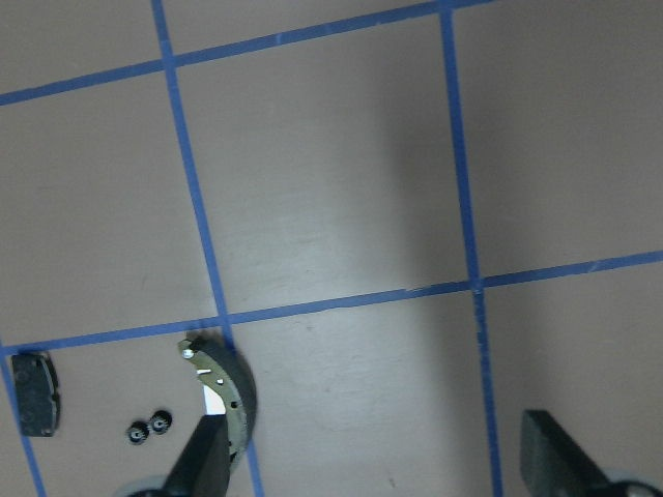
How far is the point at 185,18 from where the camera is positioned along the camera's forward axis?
413mm

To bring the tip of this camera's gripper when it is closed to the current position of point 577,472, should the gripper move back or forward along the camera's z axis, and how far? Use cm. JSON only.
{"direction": "back", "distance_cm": 4.9}

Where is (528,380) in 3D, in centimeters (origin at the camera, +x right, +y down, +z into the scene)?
(18.3, 12.3, 45.2)

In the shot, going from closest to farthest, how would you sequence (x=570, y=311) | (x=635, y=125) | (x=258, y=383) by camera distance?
(x=635, y=125) → (x=570, y=311) → (x=258, y=383)

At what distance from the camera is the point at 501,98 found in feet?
1.33

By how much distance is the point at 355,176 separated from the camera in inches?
16.83

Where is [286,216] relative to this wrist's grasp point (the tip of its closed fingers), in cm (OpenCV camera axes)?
(-5.6, -8.8, 27.9)

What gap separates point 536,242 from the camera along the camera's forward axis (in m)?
0.43

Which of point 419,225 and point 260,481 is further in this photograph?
point 260,481

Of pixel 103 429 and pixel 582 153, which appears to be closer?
pixel 582 153

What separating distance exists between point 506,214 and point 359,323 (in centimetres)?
16.5

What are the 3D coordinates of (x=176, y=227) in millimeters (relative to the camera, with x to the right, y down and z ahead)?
(-147, -22, 449)

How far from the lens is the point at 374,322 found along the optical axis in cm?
45.3

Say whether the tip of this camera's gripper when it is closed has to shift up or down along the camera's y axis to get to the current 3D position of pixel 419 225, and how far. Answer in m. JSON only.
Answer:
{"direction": "up", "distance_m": 0.080}

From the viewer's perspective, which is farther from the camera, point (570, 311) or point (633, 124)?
point (570, 311)

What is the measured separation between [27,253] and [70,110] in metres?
0.15

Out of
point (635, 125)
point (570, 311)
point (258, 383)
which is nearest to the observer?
point (635, 125)

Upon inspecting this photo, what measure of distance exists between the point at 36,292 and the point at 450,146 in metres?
0.42

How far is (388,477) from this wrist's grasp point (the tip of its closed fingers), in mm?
368

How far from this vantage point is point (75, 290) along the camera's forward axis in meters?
0.47

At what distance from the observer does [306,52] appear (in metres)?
0.41

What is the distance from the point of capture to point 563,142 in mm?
408

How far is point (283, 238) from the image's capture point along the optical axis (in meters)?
0.44

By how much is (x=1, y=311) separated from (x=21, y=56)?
24.7 centimetres

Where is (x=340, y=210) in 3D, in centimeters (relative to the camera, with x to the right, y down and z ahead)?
(0.5, -3.6, 43.5)

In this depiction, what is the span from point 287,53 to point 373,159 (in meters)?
0.12

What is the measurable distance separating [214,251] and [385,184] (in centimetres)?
17.0
